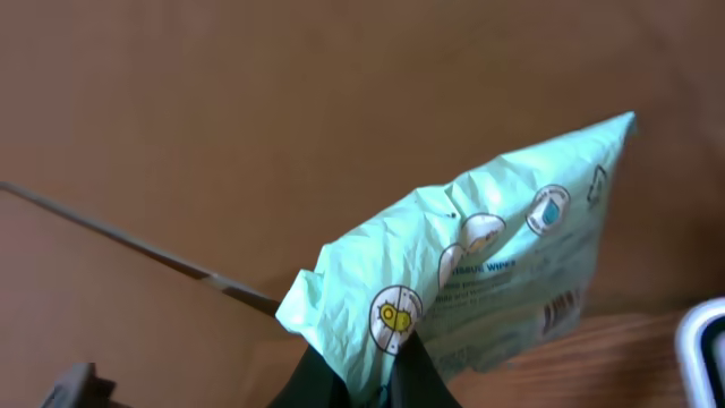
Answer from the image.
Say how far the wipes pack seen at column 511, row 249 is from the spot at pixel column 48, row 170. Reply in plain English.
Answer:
Close to 50.6 cm.
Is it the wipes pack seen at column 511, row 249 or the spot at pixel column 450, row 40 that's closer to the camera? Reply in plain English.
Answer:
The wipes pack seen at column 511, row 249, by the look of it.
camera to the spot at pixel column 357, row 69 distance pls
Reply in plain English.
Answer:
Roughly 16.9 cm from the viewpoint.
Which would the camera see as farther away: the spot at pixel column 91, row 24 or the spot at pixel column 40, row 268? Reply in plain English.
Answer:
the spot at pixel column 40, row 268
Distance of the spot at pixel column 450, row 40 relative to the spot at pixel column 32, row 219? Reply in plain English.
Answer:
Somewhere around 71.0 cm.
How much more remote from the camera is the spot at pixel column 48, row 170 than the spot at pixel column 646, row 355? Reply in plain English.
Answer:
Approximately 15.4 cm.
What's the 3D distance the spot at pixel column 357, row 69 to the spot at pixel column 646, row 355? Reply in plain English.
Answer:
Close to 27.5 cm.
